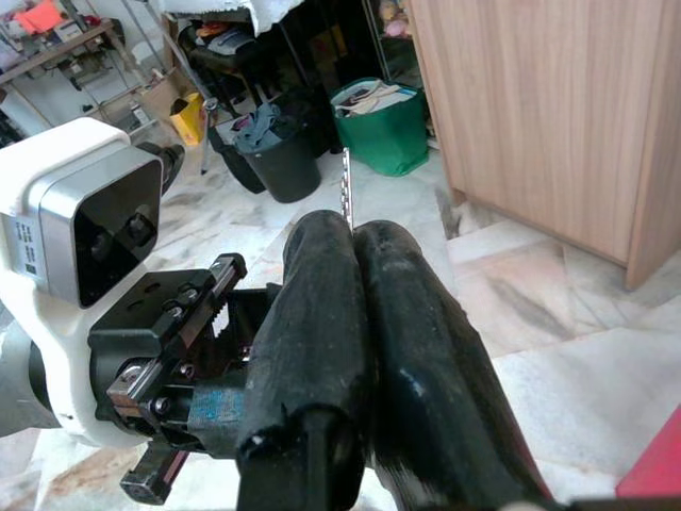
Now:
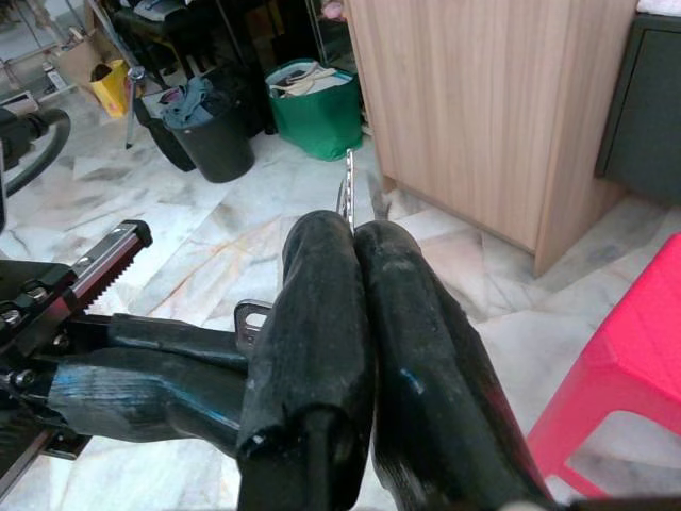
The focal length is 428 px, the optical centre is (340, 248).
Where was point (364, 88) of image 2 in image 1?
[431, 102]
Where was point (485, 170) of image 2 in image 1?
[566, 178]
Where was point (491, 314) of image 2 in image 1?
[578, 332]
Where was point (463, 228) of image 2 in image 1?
[541, 240]
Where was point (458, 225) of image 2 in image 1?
[535, 237]
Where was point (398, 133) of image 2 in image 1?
[468, 145]
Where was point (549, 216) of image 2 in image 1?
[643, 224]
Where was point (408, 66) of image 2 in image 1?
[477, 76]
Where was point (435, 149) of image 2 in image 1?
[509, 159]
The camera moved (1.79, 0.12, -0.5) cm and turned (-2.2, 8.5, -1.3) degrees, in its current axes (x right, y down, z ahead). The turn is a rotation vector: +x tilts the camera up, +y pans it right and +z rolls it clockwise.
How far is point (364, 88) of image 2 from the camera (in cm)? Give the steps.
In image 1: (431, 102)
Lens distortion: small
Corrected for the turn = (431, 102) rotated by (2.2, -8.5, 1.3) degrees = (370, 88)
Shift in x = 370 - 364 = 6 px, too small to triangulate
Depth ≈ 115.6 cm
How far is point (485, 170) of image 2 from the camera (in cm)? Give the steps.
In image 1: (566, 178)
Lens distortion: small
Corrected for the turn = (566, 178) rotated by (2.2, -8.5, 1.3) degrees = (493, 170)
Shift in x = 493 - 485 = 8 px, too small to triangulate
Depth ≈ 97.5 cm
